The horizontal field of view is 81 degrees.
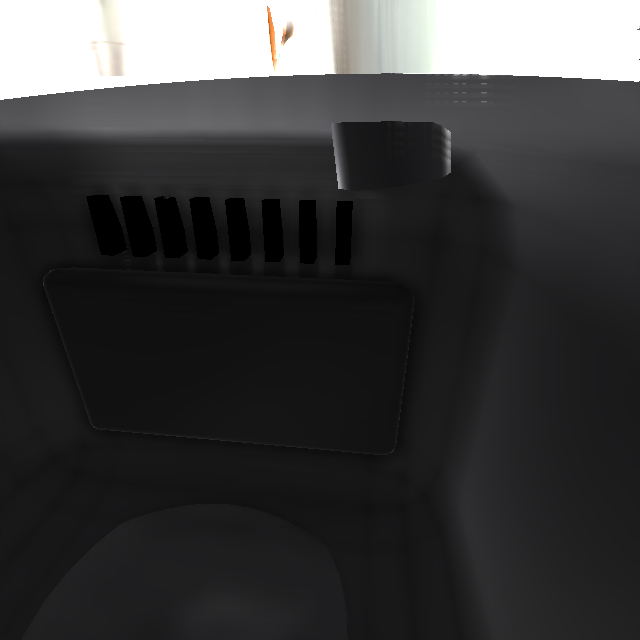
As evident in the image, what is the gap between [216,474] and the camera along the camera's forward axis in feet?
0.706

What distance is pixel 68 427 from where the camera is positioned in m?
0.216

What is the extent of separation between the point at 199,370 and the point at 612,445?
165 mm

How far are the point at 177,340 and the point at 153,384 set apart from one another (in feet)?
0.109

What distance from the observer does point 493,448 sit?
0.131 meters

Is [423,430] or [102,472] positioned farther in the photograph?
[102,472]

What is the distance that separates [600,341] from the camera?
7.7cm

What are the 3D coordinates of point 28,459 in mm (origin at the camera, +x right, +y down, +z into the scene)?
(-159, 76, 202)

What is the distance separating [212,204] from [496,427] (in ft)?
0.462

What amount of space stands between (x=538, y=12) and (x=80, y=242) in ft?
0.732

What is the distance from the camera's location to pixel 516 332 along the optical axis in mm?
118

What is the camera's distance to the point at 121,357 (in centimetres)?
19.0

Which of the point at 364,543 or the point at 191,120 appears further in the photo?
the point at 364,543

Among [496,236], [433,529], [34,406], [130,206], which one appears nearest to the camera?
[496,236]

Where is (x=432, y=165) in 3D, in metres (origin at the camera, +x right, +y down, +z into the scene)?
(0.020, -0.027, 0.064)

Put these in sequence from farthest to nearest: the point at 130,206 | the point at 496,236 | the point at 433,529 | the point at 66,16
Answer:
the point at 66,16
the point at 433,529
the point at 130,206
the point at 496,236

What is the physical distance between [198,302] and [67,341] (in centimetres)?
7.8

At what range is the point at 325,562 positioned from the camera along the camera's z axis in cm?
18.1

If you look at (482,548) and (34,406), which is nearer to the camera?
(482,548)

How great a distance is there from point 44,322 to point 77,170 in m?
0.086

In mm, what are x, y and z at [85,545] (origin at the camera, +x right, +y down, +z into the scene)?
(-120, 115, 189)

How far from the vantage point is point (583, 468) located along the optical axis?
0.080 m

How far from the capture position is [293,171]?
14.0 cm
